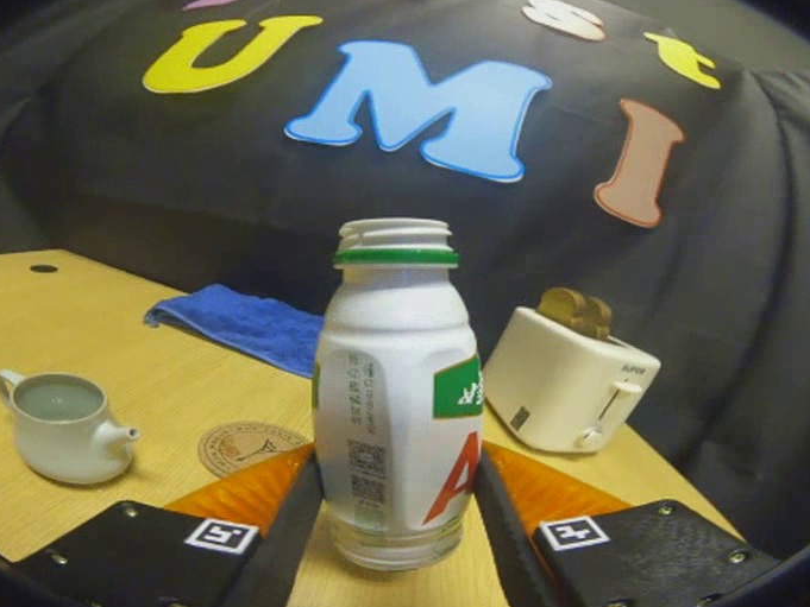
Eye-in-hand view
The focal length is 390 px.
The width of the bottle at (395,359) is 5 centimetres.
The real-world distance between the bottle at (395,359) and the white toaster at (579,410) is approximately 32 centimetres.
